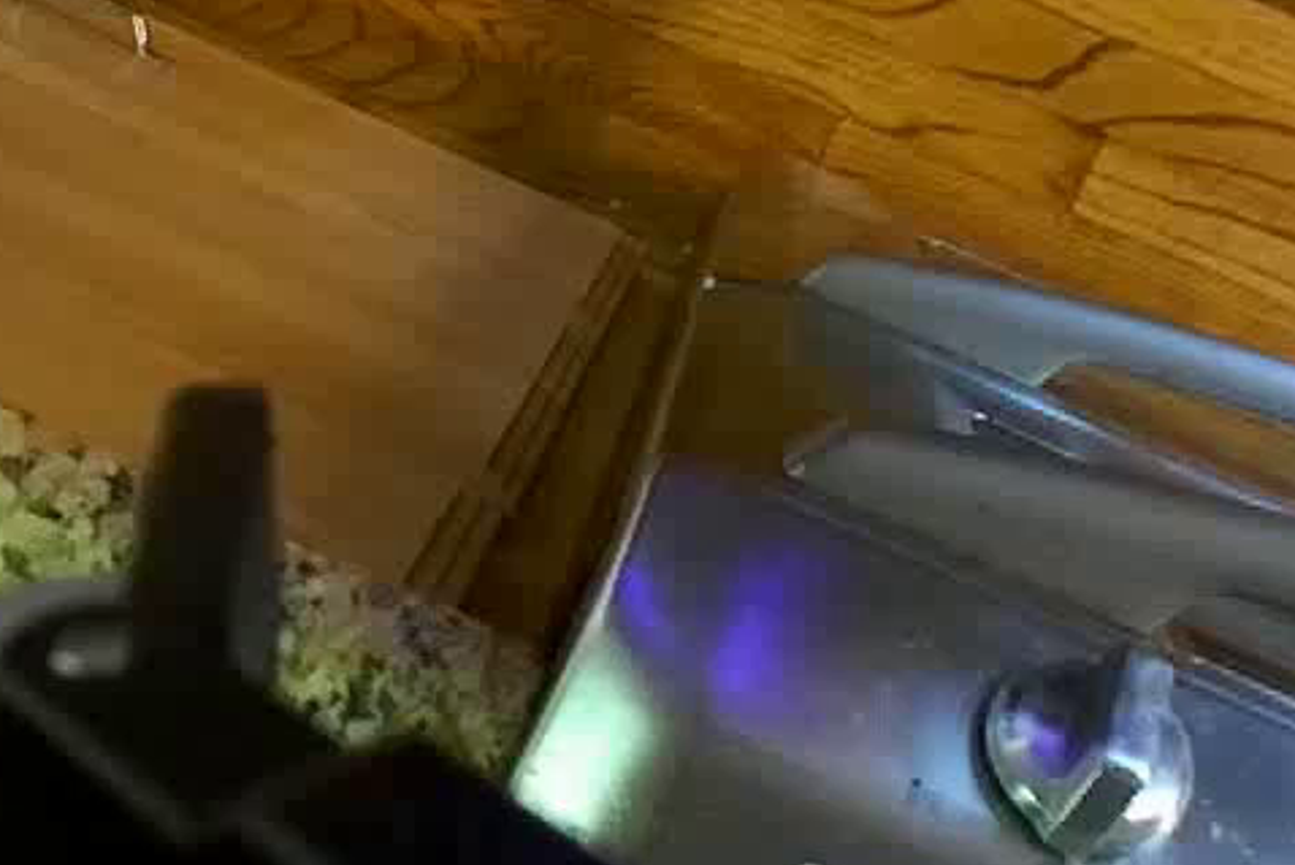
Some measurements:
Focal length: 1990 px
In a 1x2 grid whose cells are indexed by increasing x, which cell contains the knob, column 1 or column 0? Column 1.
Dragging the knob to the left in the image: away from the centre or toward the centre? Toward the centre.
